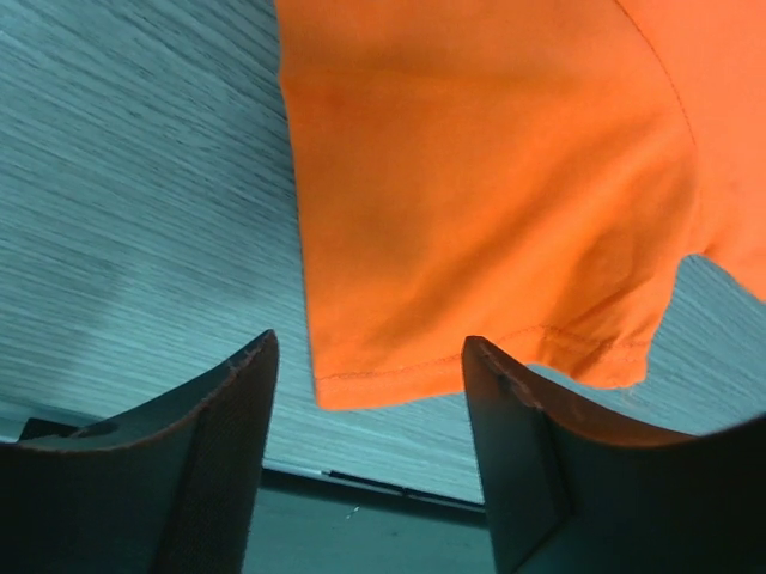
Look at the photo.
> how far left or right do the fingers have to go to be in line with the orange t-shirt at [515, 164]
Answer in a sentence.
The TCP must translate sideways to align with the orange t-shirt at [515, 164], by 0.048 meters right.
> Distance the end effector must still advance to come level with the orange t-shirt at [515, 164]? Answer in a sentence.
The orange t-shirt at [515, 164] lies ahead of the gripper tips, along the gripper axis, by 0.052 meters.
